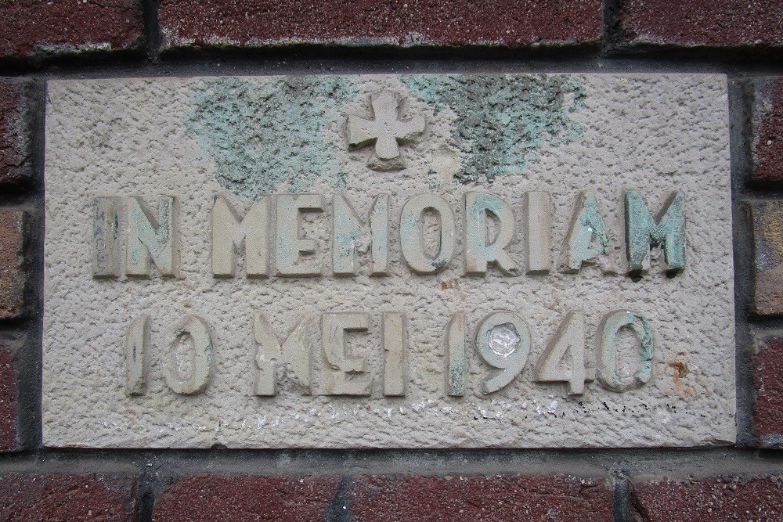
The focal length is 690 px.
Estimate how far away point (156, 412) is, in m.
0.330
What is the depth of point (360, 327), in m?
0.324
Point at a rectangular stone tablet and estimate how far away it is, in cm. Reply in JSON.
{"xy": [391, 262], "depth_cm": 33.0}
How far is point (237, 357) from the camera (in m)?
0.329
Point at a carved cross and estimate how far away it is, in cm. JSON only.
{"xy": [384, 131], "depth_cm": 33.0}
